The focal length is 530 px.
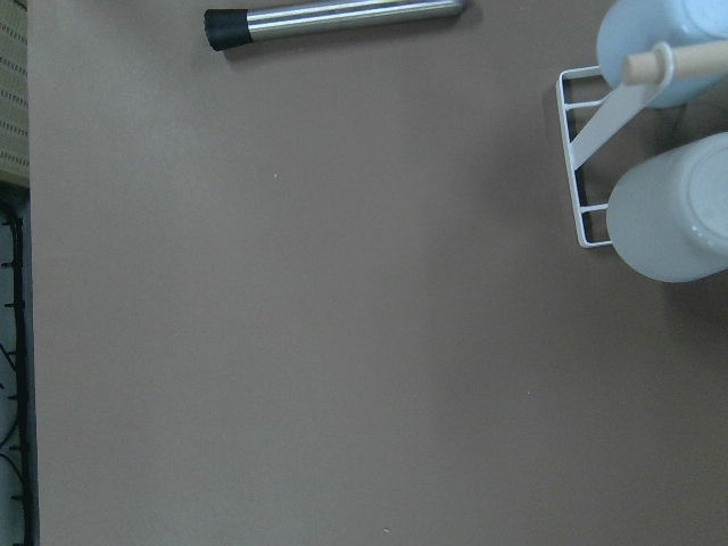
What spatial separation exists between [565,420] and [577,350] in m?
0.050

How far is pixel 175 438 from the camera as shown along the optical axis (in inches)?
16.41

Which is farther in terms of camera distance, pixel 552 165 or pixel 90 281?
pixel 90 281

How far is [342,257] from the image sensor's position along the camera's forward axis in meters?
0.401

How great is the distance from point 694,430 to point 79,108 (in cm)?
53.3

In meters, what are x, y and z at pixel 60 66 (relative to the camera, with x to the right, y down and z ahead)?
(-0.256, -0.176, 0.444)

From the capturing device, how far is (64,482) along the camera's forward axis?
0.431 m

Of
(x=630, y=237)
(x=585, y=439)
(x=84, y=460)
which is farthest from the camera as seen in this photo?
(x=84, y=460)

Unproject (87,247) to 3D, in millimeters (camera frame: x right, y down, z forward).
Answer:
(-228, -23, 434)

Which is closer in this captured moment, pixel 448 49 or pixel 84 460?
pixel 448 49

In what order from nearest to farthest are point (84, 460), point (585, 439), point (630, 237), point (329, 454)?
point (630, 237) < point (585, 439) < point (329, 454) < point (84, 460)

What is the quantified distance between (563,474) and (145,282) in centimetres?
34.9

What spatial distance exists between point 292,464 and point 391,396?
9.3cm

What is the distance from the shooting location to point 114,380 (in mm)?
426

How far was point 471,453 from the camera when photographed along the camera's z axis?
1.257 ft

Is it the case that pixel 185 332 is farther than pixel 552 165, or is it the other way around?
pixel 185 332

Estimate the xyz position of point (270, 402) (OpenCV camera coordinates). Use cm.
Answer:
(-7.2, 9.8, 40.6)

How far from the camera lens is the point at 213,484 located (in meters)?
0.411

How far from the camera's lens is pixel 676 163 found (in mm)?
249

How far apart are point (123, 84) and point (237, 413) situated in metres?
0.284

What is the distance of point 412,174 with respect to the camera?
395mm

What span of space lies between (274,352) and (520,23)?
30.6 centimetres

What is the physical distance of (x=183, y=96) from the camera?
0.426 metres
